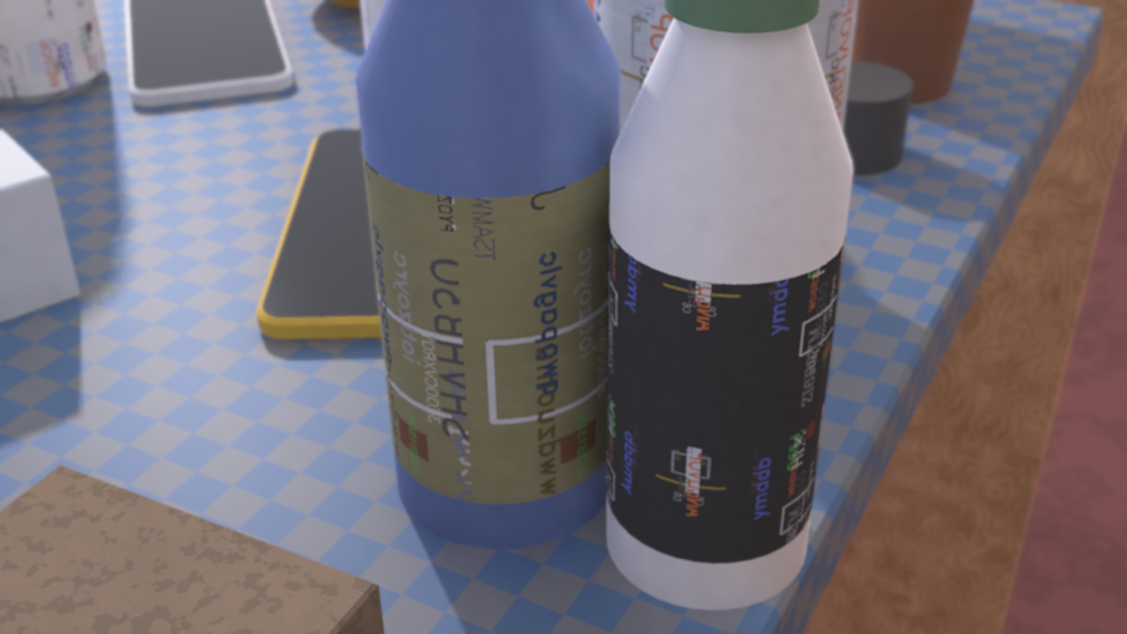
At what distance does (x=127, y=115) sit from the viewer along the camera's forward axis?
55.3cm

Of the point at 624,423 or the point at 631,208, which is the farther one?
the point at 624,423

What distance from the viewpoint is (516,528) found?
32.2cm

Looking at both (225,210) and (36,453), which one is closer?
(36,453)

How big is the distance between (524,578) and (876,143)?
25.3 cm

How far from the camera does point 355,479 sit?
0.349 m

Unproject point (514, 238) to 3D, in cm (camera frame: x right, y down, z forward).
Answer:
(-1.0, -1.7, 27.8)

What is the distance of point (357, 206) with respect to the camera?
1.520 feet

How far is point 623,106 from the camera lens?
1.220 feet

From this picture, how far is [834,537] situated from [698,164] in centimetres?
13.7

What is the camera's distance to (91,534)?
26.2 centimetres

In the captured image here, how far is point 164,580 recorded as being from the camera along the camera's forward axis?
0.821 feet

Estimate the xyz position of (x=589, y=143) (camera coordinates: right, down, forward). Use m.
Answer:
(0.006, -0.037, 0.276)

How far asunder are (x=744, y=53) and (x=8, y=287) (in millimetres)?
272

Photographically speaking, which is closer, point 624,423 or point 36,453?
point 624,423

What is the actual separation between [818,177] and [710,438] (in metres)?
0.062

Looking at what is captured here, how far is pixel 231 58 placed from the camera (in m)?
0.584

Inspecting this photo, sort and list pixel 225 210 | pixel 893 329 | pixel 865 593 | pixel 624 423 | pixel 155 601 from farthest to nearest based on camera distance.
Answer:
pixel 865 593 > pixel 225 210 > pixel 893 329 > pixel 624 423 > pixel 155 601

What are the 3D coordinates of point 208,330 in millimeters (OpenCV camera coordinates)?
(-113, 4, 411)

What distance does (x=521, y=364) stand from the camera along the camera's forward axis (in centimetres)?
29.6

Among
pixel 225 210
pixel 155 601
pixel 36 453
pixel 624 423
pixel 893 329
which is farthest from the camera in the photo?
pixel 225 210

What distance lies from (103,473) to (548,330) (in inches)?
5.55

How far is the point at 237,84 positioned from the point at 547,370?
1.046 feet
